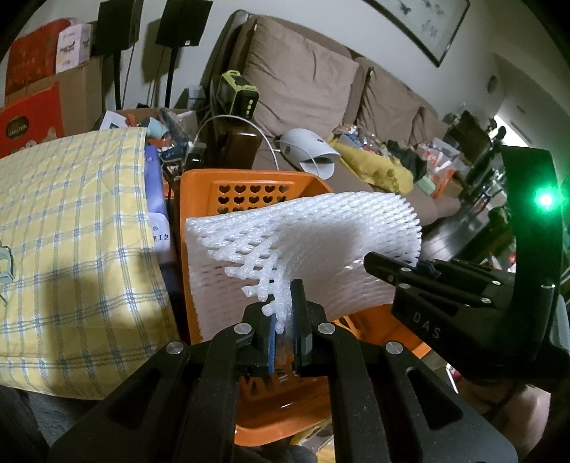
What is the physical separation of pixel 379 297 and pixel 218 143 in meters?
0.425

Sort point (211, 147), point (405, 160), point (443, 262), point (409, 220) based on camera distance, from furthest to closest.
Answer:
1. point (405, 160)
2. point (211, 147)
3. point (409, 220)
4. point (443, 262)

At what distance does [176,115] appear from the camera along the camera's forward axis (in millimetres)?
617

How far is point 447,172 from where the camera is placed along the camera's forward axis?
3.283ft

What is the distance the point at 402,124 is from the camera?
114.4 centimetres

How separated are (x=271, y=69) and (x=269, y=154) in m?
0.348

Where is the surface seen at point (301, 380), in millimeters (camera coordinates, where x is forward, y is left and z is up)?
(188, -20, -157)

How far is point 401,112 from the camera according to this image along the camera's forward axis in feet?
3.606

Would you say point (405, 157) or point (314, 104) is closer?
point (314, 104)

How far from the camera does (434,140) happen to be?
135.8 cm

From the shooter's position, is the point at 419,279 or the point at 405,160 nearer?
the point at 419,279

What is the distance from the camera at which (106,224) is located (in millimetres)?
180

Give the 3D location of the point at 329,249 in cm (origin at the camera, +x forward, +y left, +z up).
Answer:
(16.0, -3.5, -1.5)

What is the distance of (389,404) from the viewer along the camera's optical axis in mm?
46

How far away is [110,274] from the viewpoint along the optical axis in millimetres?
151

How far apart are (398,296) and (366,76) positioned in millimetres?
1257

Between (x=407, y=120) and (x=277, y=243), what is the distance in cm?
149.8

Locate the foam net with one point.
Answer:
(302, 242)
